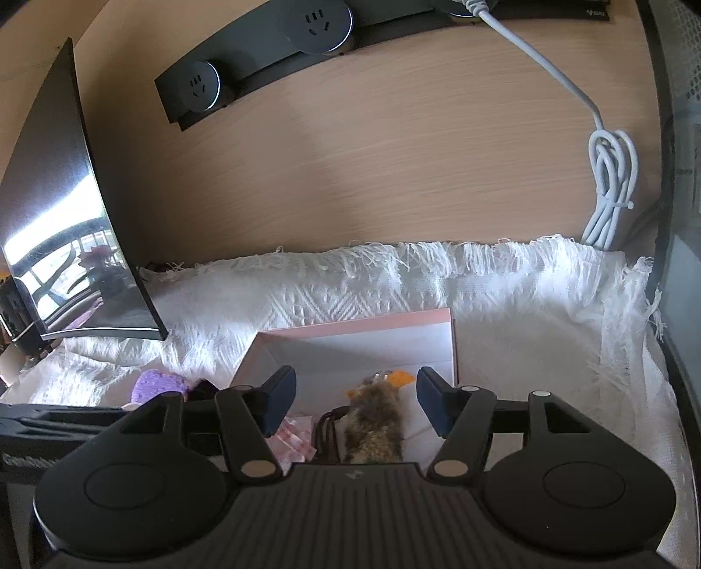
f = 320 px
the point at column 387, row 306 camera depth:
35.0 cm
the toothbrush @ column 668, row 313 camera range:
toothbrush not found
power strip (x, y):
column 262, row 57
